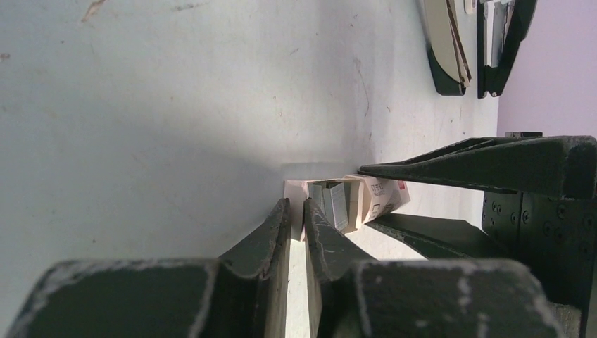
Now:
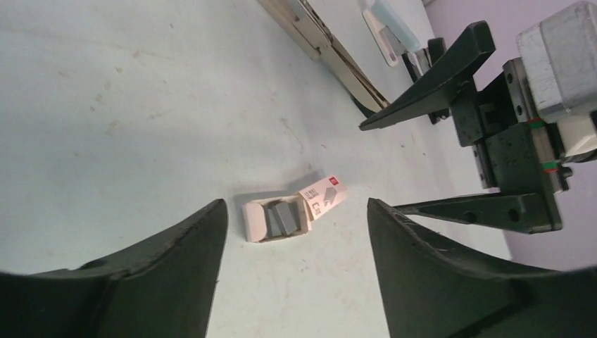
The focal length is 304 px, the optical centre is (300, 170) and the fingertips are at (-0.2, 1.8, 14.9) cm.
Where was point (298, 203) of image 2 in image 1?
[351, 188]
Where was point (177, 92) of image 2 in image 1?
out of view
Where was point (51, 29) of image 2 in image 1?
out of view
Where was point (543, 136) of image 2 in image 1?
out of view
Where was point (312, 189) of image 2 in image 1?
[380, 185]
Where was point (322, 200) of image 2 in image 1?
[385, 202]
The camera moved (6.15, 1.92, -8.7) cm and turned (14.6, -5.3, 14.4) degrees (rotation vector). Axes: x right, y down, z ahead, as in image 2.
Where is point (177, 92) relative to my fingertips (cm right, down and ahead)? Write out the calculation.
Same point in image 1: out of view, so can't triangulate
Estimated depth ≈ 23.0 cm
Right of the camera = (x - centre x) · depth / focal length = (177 - 300) · 23.0 / 304 = -9.3 cm
Down from the camera = (y - centre y) · depth / focal length = (92 - 170) · 23.0 / 304 = -5.9 cm
Offset = (right, down, depth) - fingertips = (-9.3, -5.9, 23.0) - (-0.2, 1.8, 14.9) = (-9.1, -7.7, 8.1) cm
Between the fingers? no
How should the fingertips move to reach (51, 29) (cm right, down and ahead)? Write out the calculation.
Same point in image 1: out of view, so can't triangulate
Estimated depth ≈ 18.4 cm
Right of the camera = (x - centre x) · depth / focal length = (51 - 300) · 18.4 / 304 = -15.1 cm
Down from the camera = (y - centre y) · depth / focal length = (29 - 170) · 18.4 / 304 = -8.5 cm
Offset = (right, down, depth) - fingertips = (-15.1, -8.5, 18.4) - (-0.2, 1.8, 14.9) = (-14.9, -10.3, 3.5) cm
Between the fingers? no
